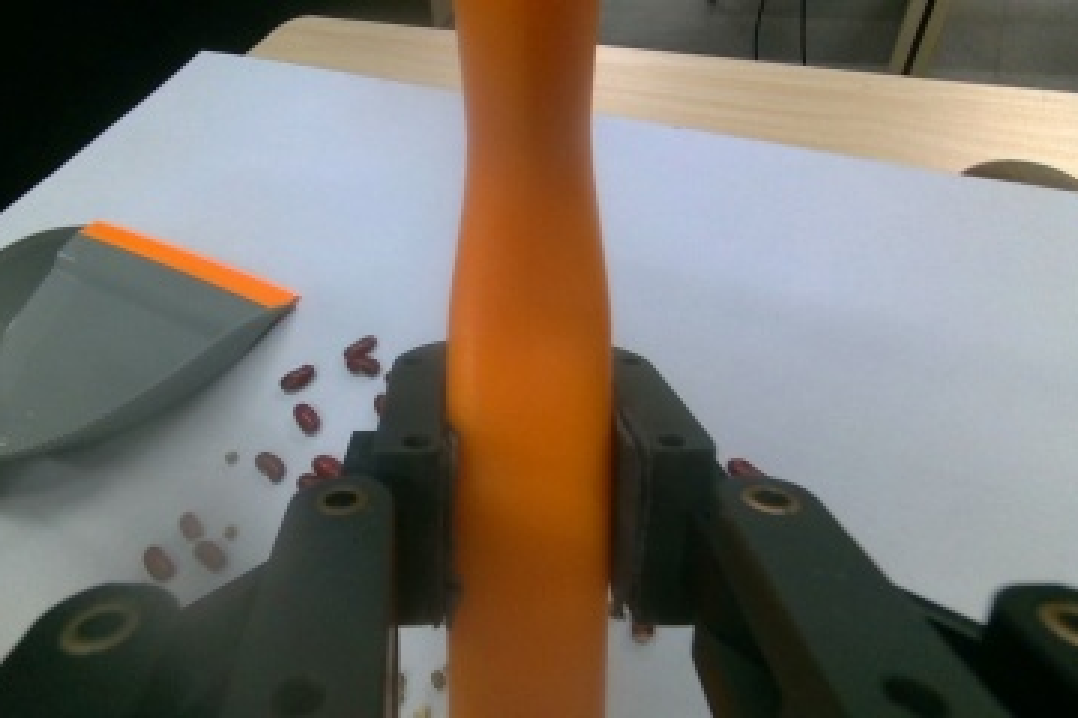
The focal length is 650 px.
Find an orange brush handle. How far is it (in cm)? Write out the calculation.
Position in the image: (531, 345)
Edge pixels: (450, 359), (609, 359)
Apparent span = 609 − 450 = 159 px
Real span ≈ 2.1 cm
Depth = focal length × real span / apparent span = 650 × 2.1 / 159 = 8.6 cm
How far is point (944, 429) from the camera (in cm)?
21.9
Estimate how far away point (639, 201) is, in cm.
31.5
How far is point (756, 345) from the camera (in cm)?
25.4
